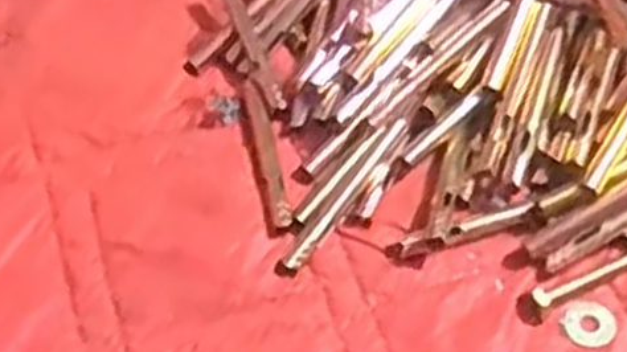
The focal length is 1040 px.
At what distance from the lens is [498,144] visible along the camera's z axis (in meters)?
0.484

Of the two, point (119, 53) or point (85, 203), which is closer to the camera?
point (85, 203)

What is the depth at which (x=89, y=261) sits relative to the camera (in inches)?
18.64

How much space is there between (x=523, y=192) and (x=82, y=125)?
0.709ft

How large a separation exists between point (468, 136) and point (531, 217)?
0.049 metres

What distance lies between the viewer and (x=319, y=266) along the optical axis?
46.5 cm

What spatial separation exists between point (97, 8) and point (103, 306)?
18.1 cm

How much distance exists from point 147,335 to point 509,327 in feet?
0.513

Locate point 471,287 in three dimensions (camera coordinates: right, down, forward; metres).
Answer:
(0.069, 0.049, 0.457)

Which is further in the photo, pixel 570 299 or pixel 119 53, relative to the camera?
pixel 119 53

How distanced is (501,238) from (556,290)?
35mm

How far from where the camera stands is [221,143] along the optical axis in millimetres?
506

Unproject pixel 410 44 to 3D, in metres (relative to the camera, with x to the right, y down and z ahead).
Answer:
(0.047, -0.063, 0.506)

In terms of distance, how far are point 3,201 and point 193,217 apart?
3.64 inches

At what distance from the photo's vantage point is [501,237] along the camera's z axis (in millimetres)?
470

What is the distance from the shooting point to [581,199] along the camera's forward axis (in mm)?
457

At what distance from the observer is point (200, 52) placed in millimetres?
540

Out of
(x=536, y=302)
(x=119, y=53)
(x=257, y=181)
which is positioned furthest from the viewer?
(x=119, y=53)

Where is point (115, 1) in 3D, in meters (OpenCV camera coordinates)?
(-0.106, -0.093, 0.566)

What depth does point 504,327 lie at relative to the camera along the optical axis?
443mm

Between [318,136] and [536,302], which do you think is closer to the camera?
[536,302]

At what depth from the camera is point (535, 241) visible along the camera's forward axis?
0.458 m

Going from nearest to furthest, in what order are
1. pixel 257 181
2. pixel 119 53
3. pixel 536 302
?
pixel 536 302 → pixel 257 181 → pixel 119 53
